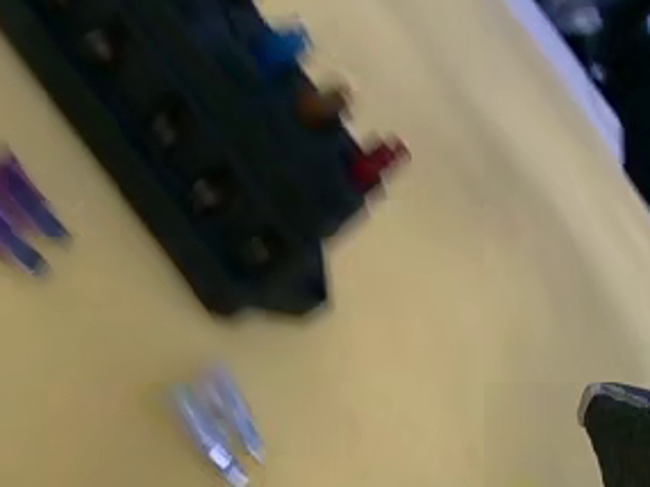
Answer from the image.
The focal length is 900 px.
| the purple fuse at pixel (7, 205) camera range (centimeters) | 15 |
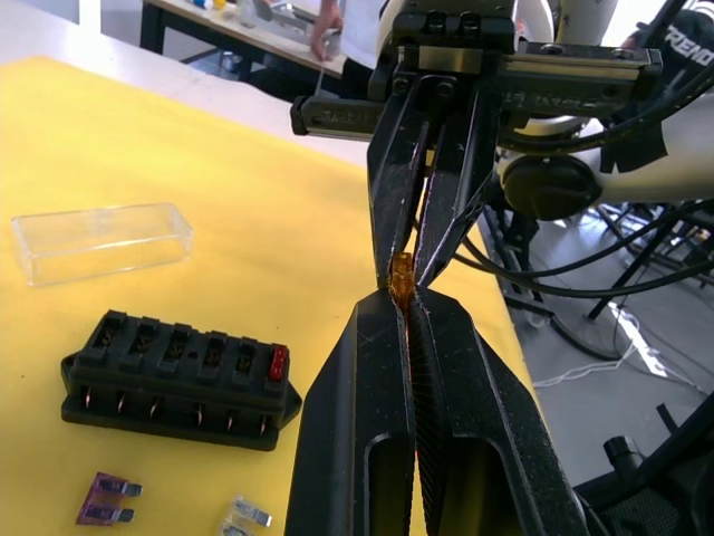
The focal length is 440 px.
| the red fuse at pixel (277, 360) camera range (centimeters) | 21 |
